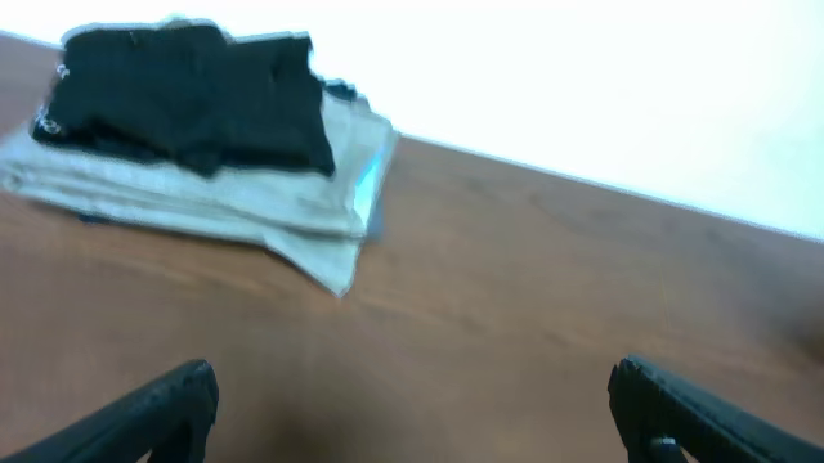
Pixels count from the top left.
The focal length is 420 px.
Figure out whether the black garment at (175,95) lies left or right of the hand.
left
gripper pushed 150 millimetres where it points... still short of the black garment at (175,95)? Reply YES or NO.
YES
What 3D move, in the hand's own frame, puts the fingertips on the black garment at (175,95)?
186 millimetres left, 26 millimetres up, 265 millimetres forward
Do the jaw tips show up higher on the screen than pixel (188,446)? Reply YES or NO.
YES
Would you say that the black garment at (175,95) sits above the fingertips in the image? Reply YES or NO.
YES
